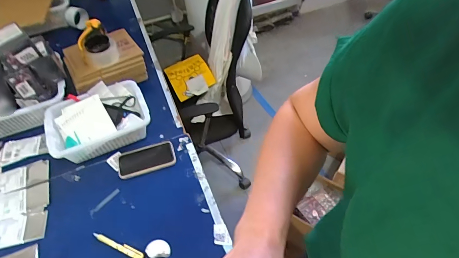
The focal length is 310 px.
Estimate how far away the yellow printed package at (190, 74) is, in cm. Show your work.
Edge pixels: (172, 87), (209, 68)
Physical span across the line of sight ≈ 18.6 cm
Apparent span = √((209 - 172)² + (87 - 68)²) = 42 px
Depth = focal length × physical span / apparent span = 310 × 18.6 / 42 = 137.3 cm
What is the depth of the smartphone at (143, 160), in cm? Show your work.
Edge pixels: (118, 168), (174, 152)
Physical span across the line of sight ≈ 15.7 cm
Apparent span = √((174 - 118)² + (168 - 152)²) = 58 px
Depth = focal length × physical span / apparent span = 310 × 15.7 / 58 = 83.9 cm
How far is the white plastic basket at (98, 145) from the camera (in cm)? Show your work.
Edge pixels: (45, 141), (148, 107)
Physical span across the line of sight ≈ 30.4 cm
Apparent span = √((148 - 45)² + (141 - 107)²) = 108 px
Depth = focal length × physical span / apparent span = 310 × 30.4 / 108 = 87.3 cm
